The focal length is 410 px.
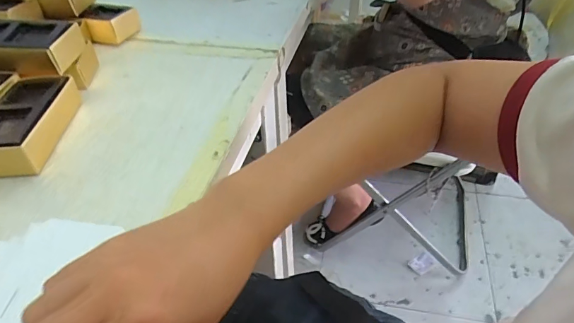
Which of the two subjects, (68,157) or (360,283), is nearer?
(68,157)

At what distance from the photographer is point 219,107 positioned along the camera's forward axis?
42.8 cm

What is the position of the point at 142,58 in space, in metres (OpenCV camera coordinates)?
(-0.180, -0.129, 0.516)

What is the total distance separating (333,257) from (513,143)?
888 millimetres

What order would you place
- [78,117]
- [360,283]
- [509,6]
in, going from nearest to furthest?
1. [78,117]
2. [509,6]
3. [360,283]

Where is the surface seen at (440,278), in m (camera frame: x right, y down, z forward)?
(0.411, 0.310, 1.064)

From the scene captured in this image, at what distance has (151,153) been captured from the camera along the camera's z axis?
378 mm

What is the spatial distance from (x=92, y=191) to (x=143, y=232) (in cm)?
15.1

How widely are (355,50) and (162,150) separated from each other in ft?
2.296

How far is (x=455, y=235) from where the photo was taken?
3.832 feet

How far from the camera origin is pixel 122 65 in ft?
1.670

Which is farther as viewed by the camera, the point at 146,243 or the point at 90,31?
the point at 90,31

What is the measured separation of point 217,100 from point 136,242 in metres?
0.250

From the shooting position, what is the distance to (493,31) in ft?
2.371

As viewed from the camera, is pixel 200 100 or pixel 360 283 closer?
pixel 200 100

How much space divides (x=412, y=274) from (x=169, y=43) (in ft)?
2.806

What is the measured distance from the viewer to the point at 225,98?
0.440 m

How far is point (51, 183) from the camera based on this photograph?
0.349 metres

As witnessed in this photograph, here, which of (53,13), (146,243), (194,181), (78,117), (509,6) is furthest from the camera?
(509,6)

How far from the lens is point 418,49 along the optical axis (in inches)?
30.39

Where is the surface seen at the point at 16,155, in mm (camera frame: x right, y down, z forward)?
(-217, -5, 339)

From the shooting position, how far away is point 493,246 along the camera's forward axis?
113.1cm

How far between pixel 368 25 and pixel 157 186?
75.0cm
